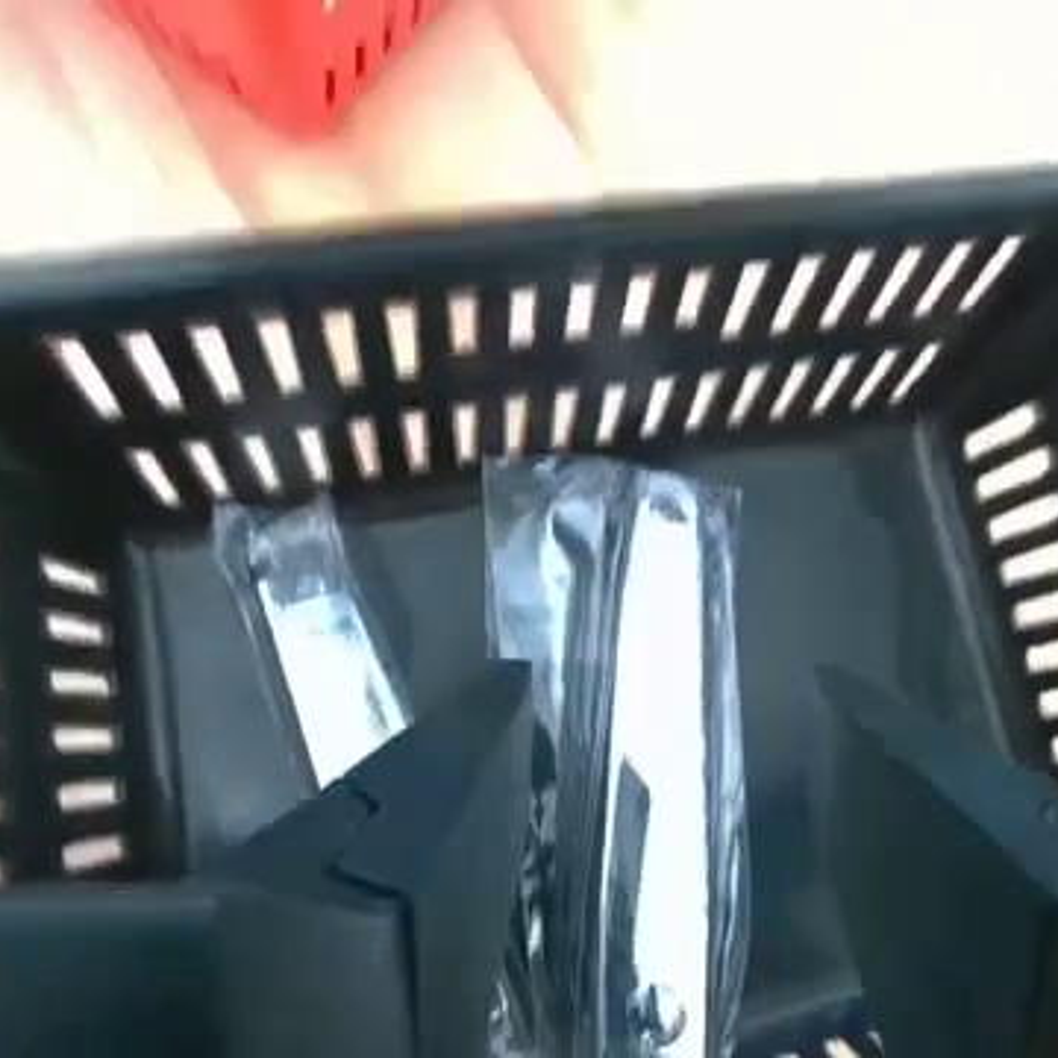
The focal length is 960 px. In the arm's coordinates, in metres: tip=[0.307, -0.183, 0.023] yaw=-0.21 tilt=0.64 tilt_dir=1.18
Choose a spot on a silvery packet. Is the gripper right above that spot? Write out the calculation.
Silvery packet: pixel (618, 621)
Where the gripper would land: (658, 712)
Offset right in the picture ~ -0.006 m
Offset up in the picture ~ 0.012 m
Picture right, in the arm's axes = (cos(yaw), sin(yaw)) = (cos(-0.21), sin(-0.21)) = (0.978, -0.208)
Picture up, in the arm's axes = (-sin(yaw), cos(yaw)) = (0.208, 0.978)
Move = offset right * picture right + offset up * picture up = -0.006 * (0.978, -0.208) + 0.012 * (0.208, 0.978) = (-0.003, 0.013) m
New position = tip + move = (0.307, -0.183) + (-0.003, 0.013) = (0.304, -0.170) m
Distance to move = sqrt((-0.003)**2 + 0.013**2) = 0.013 m
Lined up (within 0.02 m)? 0.013 < 0.02, so yes
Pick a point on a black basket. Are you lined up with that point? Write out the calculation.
Black basket: pixel (548, 327)
Where the gripper would land: (658, 712)
Offset right in the picture ~ -0.017 m
Offset up in the picture ~ 0.042 m
Picture right, in the arm's axes = (cos(yaw), sin(yaw)) = (cos(-0.21), sin(-0.21)) = (0.978, -0.208)
Picture up, in the arm's axes = (-sin(yaw), cos(yaw)) = (0.208, 0.978)
Move = offset right * picture right + offset up * picture up = -0.017 * (0.978, -0.208) + 0.042 * (0.208, 0.978) = (-0.008, 0.045) m
New position = tip + move = (0.307, -0.183) + (-0.008, 0.045) = (0.299, -0.138) m
Distance to move = sqrt((-0.008)**2 + 0.045**2) = 0.046 m
Lined up (within 0.02 m)? 0.046 >= 0.02, so no
